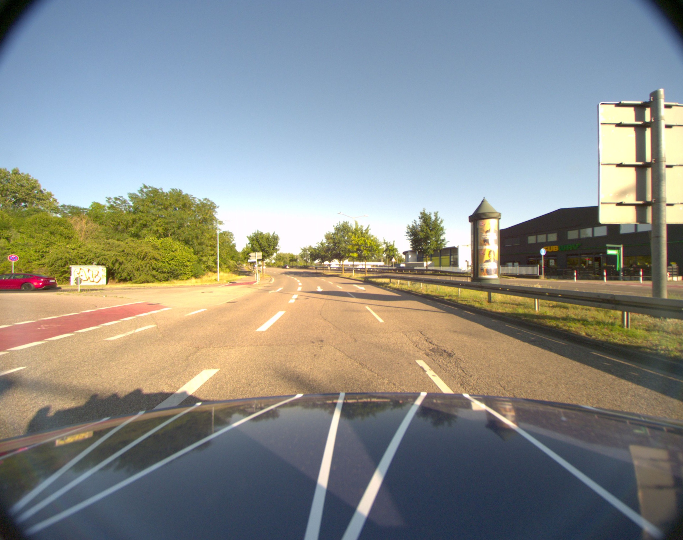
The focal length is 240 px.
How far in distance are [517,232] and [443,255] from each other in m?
20.6

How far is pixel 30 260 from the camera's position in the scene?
25126 millimetres

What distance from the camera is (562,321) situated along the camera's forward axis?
613 centimetres

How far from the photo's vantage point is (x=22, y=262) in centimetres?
2435

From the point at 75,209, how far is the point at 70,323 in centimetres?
6922

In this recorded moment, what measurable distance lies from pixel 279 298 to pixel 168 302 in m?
5.86

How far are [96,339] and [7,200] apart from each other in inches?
3001

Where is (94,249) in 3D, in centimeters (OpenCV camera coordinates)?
(-2603, -241, 2519)

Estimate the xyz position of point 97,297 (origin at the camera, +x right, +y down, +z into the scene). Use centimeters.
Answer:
(-1570, 159, 1535)

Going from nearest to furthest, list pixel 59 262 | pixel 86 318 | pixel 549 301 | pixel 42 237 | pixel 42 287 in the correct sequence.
pixel 549 301, pixel 86 318, pixel 42 287, pixel 59 262, pixel 42 237

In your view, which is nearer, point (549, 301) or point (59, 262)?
point (549, 301)

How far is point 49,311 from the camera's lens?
33.6 ft

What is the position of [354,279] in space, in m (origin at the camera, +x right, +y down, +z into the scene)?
(1.40, 0.79, 29.28)

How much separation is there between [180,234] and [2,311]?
29.1 metres

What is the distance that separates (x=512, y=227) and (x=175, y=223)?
50.0 m

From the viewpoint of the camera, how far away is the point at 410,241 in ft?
126

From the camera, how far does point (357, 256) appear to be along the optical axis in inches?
1337

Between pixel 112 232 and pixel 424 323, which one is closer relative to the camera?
pixel 424 323

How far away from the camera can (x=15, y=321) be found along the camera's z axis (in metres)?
8.36

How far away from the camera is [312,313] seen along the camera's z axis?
9.44 m

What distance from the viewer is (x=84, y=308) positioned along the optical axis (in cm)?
1112

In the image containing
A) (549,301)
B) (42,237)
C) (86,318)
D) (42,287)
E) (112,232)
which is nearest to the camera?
(549,301)

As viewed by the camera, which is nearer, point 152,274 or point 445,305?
point 445,305
